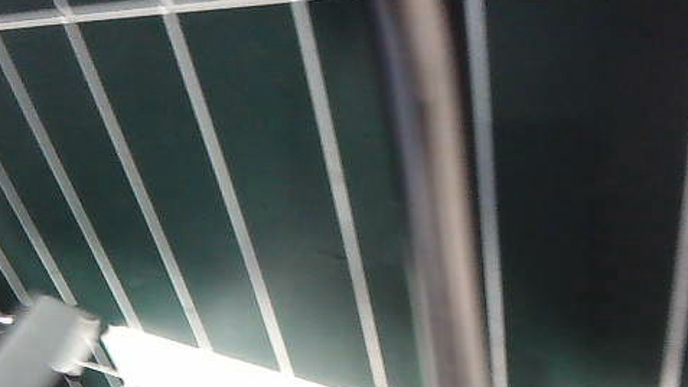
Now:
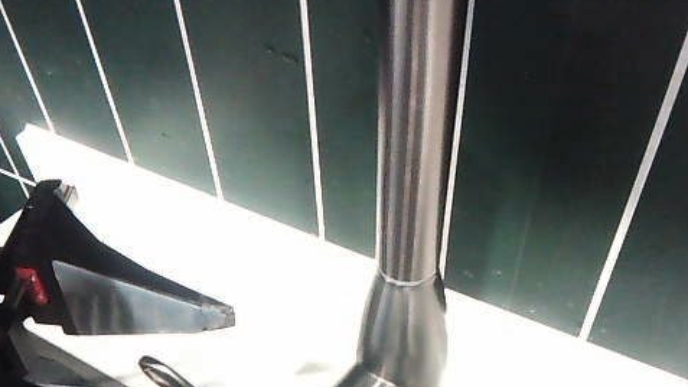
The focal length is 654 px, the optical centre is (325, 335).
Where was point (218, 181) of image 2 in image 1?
[286, 360]
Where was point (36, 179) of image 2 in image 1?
[119, 371]
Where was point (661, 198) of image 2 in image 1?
out of view
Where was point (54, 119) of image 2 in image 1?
[137, 320]
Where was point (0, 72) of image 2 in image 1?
[89, 286]
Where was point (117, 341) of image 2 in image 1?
out of view
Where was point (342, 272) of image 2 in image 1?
out of view
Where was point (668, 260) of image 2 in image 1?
out of view
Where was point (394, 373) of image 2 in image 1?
out of view
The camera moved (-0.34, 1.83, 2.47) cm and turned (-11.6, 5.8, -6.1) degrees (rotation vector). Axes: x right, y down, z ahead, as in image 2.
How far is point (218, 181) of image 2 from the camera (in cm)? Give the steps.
Same point in image 1: (286, 360)
Lens distortion: small
Corrected for the turn = (286, 360) rotated by (11.6, -5.8, 6.1) degrees = (222, 218)
Shift in y = 218 - 181 = 37 px
Pixels from centre = 218 - 335 = -117 px
Depth = (focal length · move down - pixels from centre · move ahead) / shift = (654 · 1.83 - (-117) · 2.47) / 37 = (1196.82 - (-288.99)) / 37 = 1485.81 / 37 = 40.2 cm
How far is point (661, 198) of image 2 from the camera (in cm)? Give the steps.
Same point in image 1: out of view, so can't triangulate
Estimated depth ≈ 25.9 cm
